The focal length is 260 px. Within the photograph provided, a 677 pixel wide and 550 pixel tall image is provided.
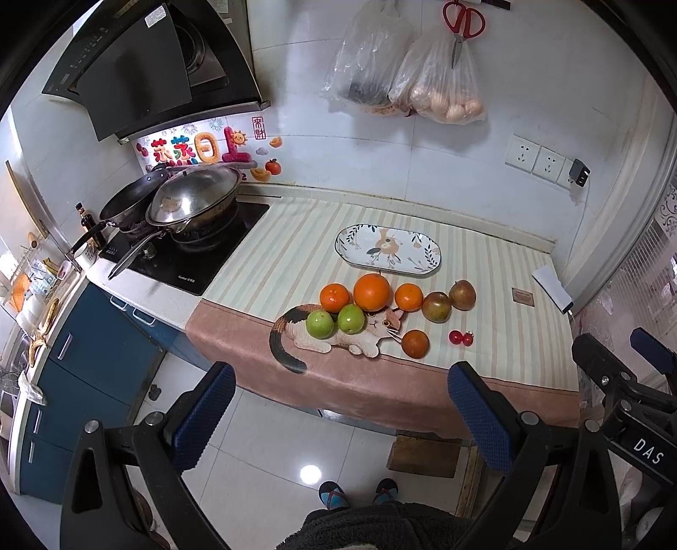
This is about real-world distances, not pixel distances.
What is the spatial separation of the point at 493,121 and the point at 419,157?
0.805ft

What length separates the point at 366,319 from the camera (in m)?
0.56

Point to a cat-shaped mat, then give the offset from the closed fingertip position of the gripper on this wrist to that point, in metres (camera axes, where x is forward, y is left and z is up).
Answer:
[338, 336], offset (0.407, 0.002, -0.067)

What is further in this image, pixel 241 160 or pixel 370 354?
pixel 241 160

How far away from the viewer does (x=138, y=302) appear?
23.91 inches

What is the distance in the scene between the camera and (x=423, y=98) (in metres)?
0.43

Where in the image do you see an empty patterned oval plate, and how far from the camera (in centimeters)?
(387,250), 68.4 centimeters

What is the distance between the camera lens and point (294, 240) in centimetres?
72.8

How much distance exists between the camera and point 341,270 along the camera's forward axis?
65.3cm

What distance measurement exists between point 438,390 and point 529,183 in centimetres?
62.4

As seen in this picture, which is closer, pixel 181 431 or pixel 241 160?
pixel 181 431

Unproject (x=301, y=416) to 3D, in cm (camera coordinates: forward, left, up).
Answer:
(113.4, 18.6, -61.7)

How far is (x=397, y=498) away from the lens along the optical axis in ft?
2.85

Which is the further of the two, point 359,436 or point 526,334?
point 359,436

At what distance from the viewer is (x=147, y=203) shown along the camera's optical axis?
0.71m

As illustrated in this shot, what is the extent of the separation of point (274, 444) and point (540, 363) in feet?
3.71

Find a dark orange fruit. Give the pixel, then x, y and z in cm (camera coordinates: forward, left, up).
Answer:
(415, 344), at (47.2, -14.3, -10.7)

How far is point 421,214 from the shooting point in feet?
2.54

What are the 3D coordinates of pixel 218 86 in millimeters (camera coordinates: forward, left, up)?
(498, 335, 557)

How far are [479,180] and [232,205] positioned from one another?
2.432 ft
